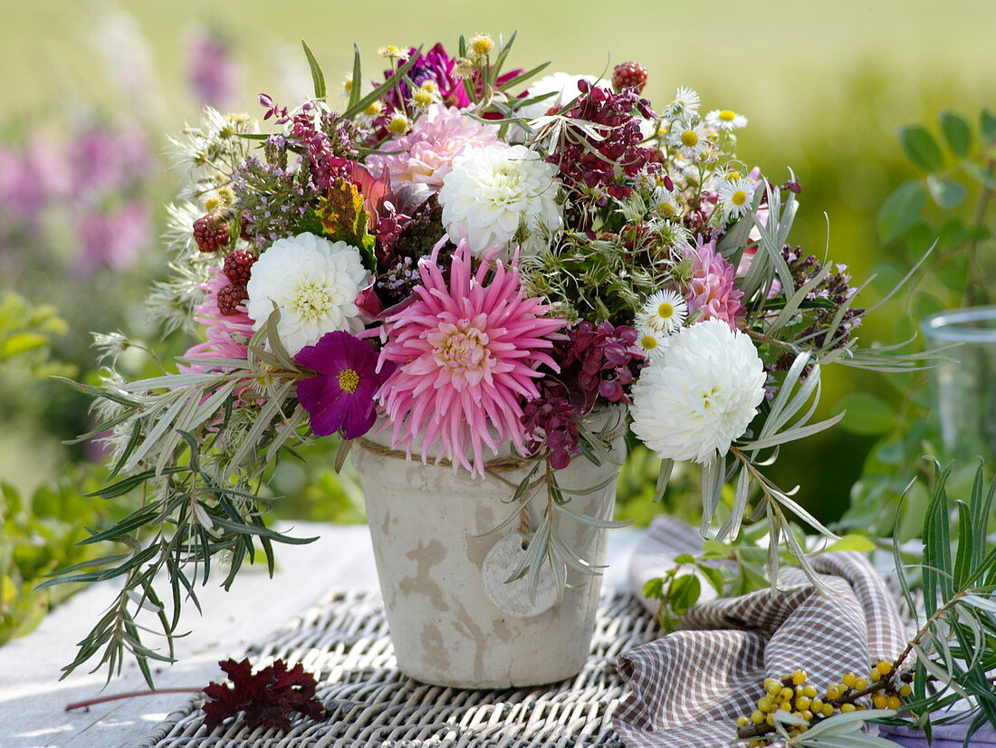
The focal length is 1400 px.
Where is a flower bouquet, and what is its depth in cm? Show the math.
Location: (467, 346)
Endpoints: (109, 441), (844, 268)
Apparent size = sqrt((844 - 109)^2 + (441 - 268)^2) = 755 px
True size ≈ 36.6 cm
Distance = focal length * true size / apparent size = 1400 * 36.6 / 755 = 67.9 cm
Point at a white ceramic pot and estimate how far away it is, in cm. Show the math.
Location: (469, 579)
Endpoints: (351, 453), (583, 662)
Apparent size = sqrt((583 - 351)^2 + (662 - 453)^2) = 312 px
True size ≈ 16.2 cm
Distance = focal length * true size / apparent size = 1400 * 16.2 / 312 = 72.7 cm
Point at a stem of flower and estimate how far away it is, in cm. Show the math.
Location: (127, 695)
Endpoints: (66, 705), (202, 689)
Apparent size = sqrt((202 - 66)^2 + (705 - 689)^2) = 137 px
True size ≈ 7.4 cm
Distance = focal length * true size / apparent size = 1400 * 7.4 / 137 = 75.6 cm
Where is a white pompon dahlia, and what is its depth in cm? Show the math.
Location: (698, 392)
Endpoints: (654, 450), (744, 335)
Apparent size = sqrt((744 - 654)^2 + (450 - 335)^2) = 146 px
True size ≈ 6.7 cm
Distance = focal length * true size / apparent size = 1400 * 6.7 / 146 = 64.2 cm
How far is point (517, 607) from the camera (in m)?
0.717
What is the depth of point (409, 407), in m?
0.657
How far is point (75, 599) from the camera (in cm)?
92.9
